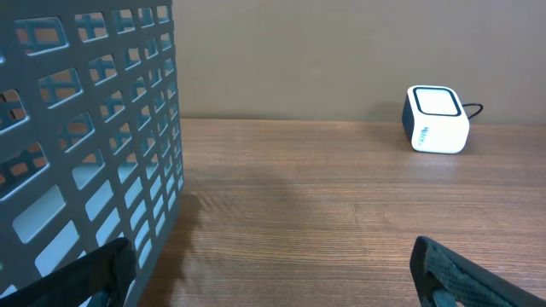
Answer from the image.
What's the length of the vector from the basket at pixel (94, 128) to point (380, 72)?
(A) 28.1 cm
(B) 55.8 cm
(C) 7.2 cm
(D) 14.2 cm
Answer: (B)
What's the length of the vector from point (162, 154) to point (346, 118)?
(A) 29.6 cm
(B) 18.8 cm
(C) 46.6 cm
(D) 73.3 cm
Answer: (C)
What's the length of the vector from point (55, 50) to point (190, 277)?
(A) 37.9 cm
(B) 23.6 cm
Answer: (B)
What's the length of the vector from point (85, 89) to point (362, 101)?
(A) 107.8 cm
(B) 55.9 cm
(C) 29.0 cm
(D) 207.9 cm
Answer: (B)
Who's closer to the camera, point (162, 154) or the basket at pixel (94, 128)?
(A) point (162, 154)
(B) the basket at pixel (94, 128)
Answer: (B)
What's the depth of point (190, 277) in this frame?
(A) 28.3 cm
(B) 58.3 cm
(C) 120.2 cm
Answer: (A)
